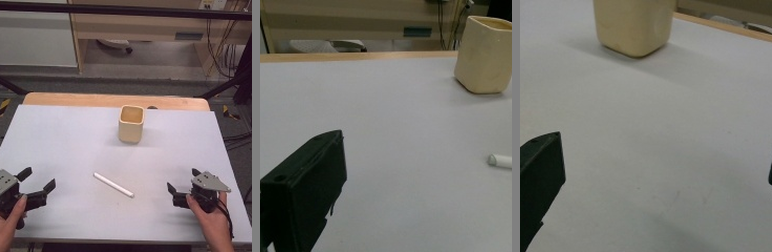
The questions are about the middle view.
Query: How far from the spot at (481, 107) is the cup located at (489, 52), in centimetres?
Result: Close to 8.4 cm.
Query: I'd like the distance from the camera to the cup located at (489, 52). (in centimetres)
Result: It's roughly 31.7 cm from the lens.
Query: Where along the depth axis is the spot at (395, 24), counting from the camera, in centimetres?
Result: Roughly 150.2 cm.
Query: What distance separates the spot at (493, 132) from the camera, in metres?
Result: It's roughly 0.286 m from the lens.
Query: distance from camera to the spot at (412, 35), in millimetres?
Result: The depth is 1580 mm.
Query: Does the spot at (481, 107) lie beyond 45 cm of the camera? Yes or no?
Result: No
